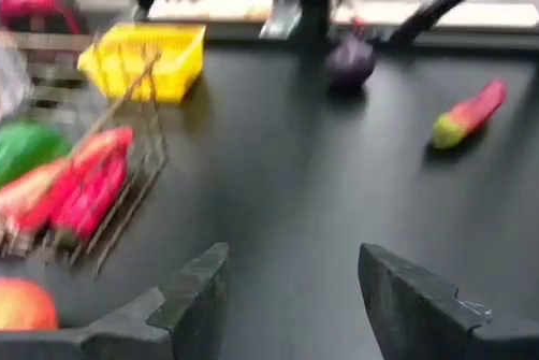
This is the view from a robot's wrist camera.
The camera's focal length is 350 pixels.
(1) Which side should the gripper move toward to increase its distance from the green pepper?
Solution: right
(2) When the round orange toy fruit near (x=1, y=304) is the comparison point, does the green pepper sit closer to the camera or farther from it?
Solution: farther
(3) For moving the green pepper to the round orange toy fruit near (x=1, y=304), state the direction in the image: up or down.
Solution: down
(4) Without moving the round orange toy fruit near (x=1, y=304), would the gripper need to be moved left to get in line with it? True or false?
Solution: true
